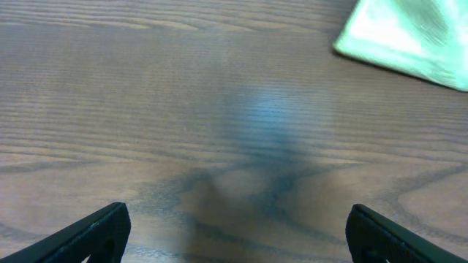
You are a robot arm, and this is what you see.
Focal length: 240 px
(1) What's the sideways correction so the jaws line up with the green cloth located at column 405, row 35? Use centimetres. A rough figure will do. Digits only. Positive means left.
Solution: -21
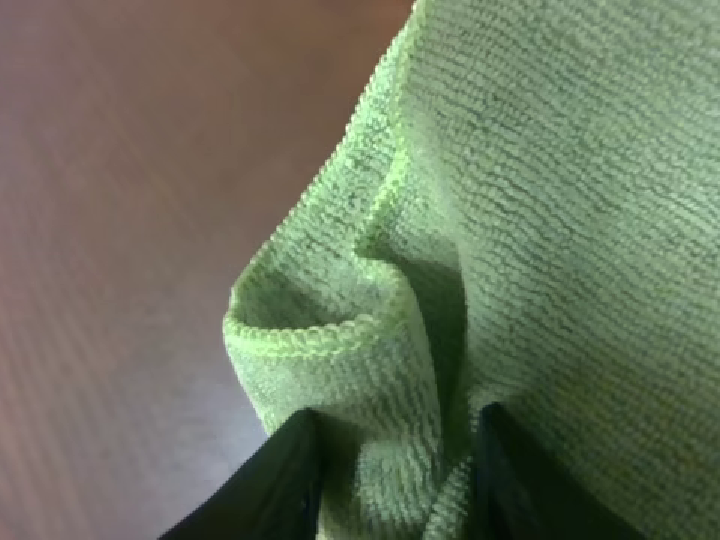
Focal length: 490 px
(2) What's the sideways correction so the jaws line up with the green cloth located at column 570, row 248? Use centimetres. A rough figure will do. Digits only. Use signs: + is left.
Solution: -3
